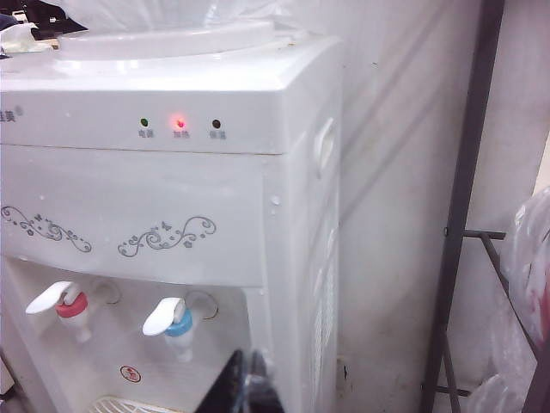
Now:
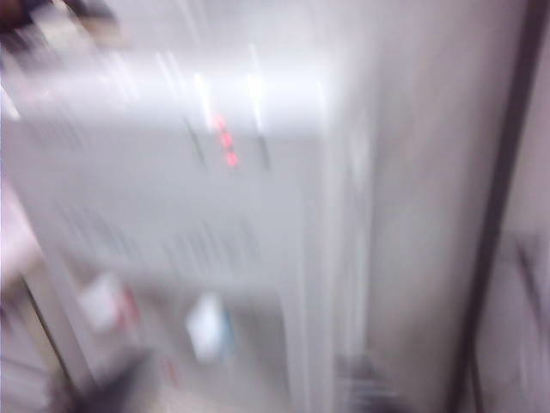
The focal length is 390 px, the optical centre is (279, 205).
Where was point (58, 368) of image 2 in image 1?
[10, 380]
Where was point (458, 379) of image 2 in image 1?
[431, 366]
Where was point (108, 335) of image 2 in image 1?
[58, 334]
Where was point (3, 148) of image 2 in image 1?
out of view
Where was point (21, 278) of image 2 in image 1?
out of view
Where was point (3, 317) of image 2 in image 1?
out of view
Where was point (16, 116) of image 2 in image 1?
out of view
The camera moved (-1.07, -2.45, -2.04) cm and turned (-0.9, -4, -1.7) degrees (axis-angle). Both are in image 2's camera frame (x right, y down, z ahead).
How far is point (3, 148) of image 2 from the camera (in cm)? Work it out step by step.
In image 1: out of view, so can't triangulate
Estimated depth: about 33.6 cm
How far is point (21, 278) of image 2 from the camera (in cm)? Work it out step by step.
In image 1: out of view, so can't triangulate
Estimated depth: about 48.6 cm
